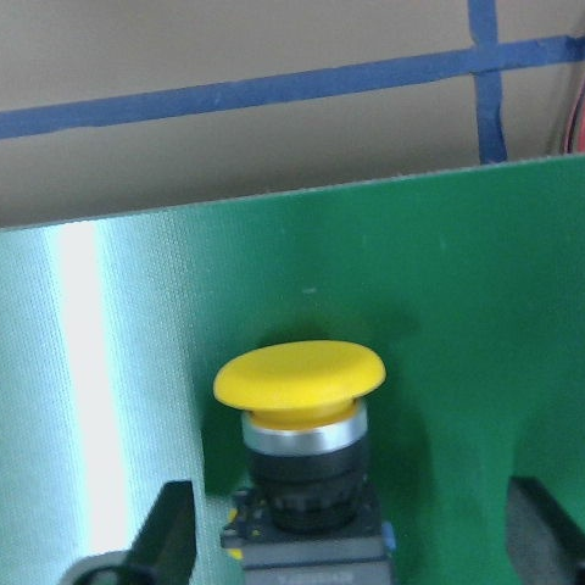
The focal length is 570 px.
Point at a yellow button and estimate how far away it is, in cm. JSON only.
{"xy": [301, 384], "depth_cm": 12.8}
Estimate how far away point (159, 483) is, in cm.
15.7
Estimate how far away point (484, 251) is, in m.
0.147
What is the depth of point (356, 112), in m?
0.214
